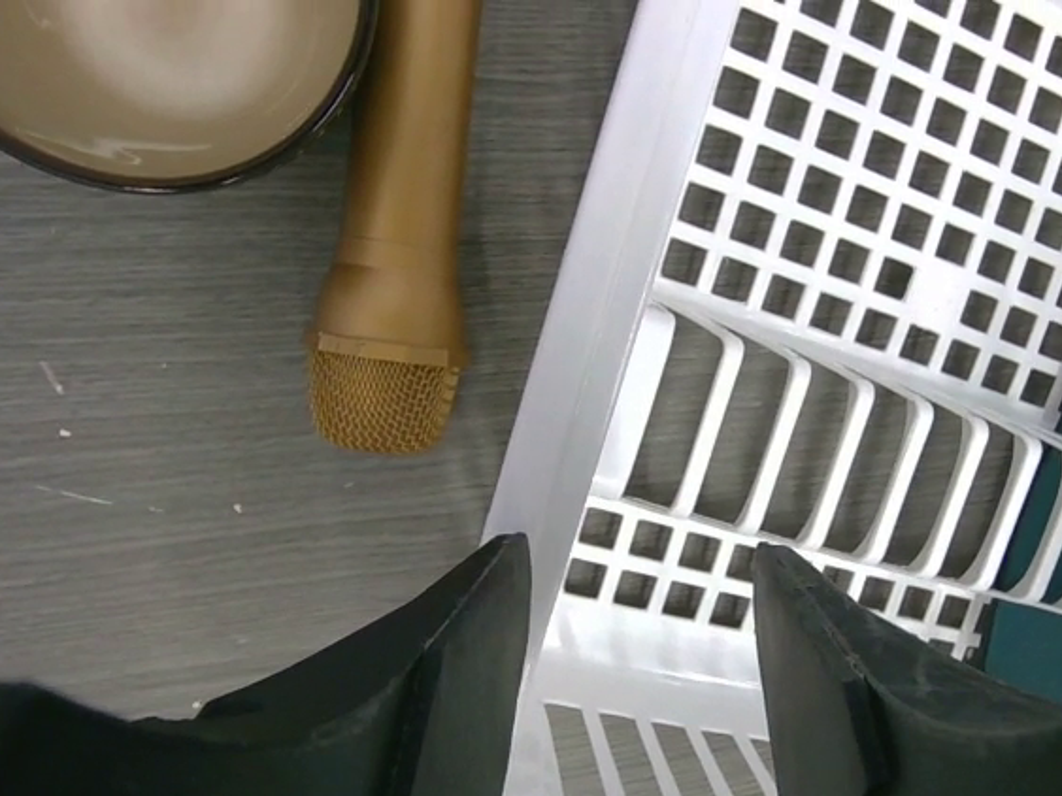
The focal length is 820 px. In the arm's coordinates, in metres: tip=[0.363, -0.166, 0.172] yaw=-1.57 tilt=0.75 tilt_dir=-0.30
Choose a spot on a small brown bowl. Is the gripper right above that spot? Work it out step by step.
Small brown bowl: at (117, 87)
Going straight down, the gripper lands at: (532, 443)
Gap right in the image ~ -0.106 m
Gap up in the image ~ 0.100 m
Image right, in the arm's axes = (cos(yaw), sin(yaw)) = (cos(-1.57), sin(-1.57)) = (0.001, -1.000)
Image up, in the arm's axes = (-sin(yaw), cos(yaw)) = (1.000, 0.001)
Move = gap right * image right + gap up * image up = -0.106 * (0.001, -1.000) + 0.100 * (1.000, 0.001) = (0.100, 0.106) m
Goal = tip + move = (0.363, -0.166) + (0.100, 0.106) = (0.463, -0.060) m
Distance to move = sqrt(0.100**2 + 0.106**2) = 0.146 m
Lined up (within 0.02 m)? 0.146 >= 0.02, so no
